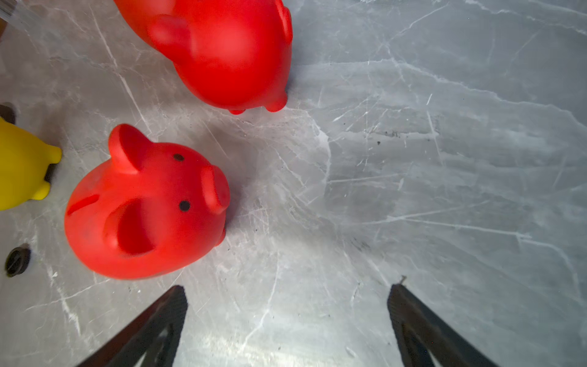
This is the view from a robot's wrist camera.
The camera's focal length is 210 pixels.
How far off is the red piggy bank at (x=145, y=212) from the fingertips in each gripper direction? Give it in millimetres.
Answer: 92 to the left, then 11 up, then 47 forward
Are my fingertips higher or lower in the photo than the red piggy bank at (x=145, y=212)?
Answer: lower
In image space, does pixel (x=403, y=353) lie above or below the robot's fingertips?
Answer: below
